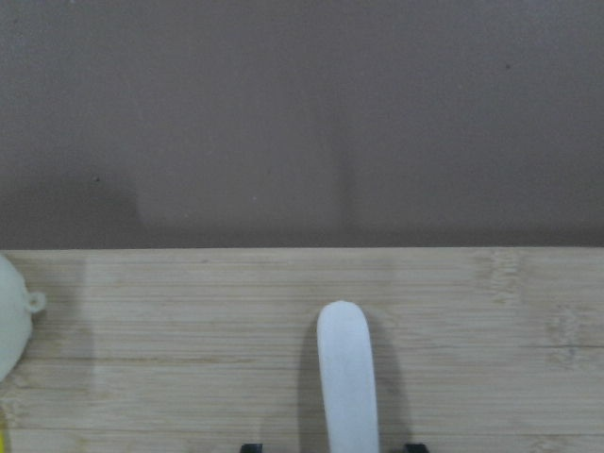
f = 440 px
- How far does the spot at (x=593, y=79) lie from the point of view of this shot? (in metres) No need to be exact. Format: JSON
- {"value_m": 0.17}
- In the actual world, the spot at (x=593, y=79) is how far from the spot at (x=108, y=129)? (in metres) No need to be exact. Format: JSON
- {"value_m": 0.19}
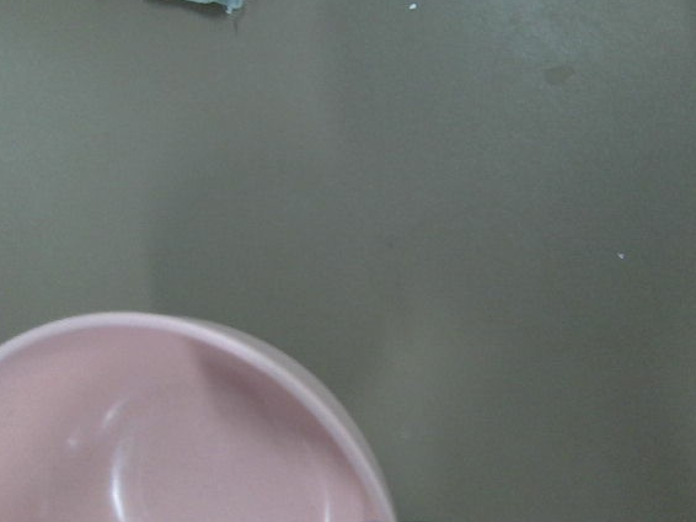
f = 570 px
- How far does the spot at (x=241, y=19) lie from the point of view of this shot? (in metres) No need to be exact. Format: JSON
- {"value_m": 0.32}
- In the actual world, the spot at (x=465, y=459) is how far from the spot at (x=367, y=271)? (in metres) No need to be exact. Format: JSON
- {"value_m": 0.10}
